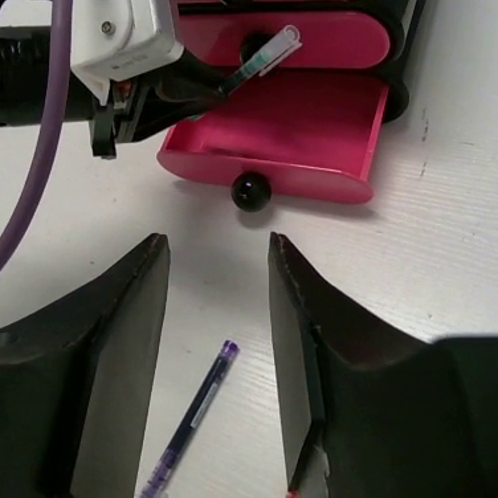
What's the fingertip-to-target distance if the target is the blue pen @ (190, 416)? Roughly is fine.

23 cm away.

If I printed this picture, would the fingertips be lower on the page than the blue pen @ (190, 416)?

No.

